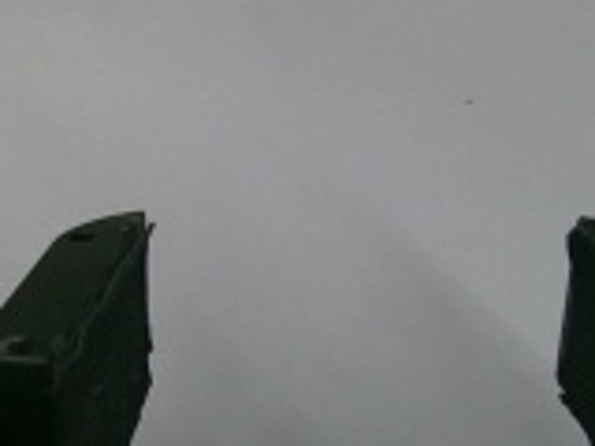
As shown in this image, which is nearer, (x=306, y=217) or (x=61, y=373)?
(x=61, y=373)

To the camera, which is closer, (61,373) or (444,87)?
(61,373)

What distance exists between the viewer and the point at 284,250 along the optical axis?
0.17 m

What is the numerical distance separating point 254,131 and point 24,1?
0.07 metres

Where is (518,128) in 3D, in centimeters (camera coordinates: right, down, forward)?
(5.5, -2.4, 20.3)

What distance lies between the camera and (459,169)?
192mm

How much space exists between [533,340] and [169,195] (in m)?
0.08

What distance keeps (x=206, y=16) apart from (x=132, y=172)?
58 mm

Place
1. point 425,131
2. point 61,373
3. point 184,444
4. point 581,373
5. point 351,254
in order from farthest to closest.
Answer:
point 425,131 → point 351,254 → point 184,444 → point 581,373 → point 61,373

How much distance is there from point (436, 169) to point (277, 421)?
0.07 meters

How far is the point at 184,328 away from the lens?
0.512ft

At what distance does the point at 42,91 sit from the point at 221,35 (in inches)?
1.92

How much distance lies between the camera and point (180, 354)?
0.15 meters

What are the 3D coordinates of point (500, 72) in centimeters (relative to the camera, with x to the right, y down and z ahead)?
(5.4, -4.0, 21.6)

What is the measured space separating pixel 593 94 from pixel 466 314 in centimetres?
8.4

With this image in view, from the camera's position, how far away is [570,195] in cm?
19.1

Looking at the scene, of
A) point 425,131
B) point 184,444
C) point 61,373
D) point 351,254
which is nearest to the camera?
point 61,373

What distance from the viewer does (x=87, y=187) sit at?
0.17 m

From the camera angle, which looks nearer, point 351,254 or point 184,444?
point 184,444

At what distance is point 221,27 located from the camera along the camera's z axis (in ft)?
0.69

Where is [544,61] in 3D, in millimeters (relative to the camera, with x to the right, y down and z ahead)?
(67, -44, 221)

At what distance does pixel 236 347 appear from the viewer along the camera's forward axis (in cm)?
15.5

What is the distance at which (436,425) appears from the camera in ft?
0.49
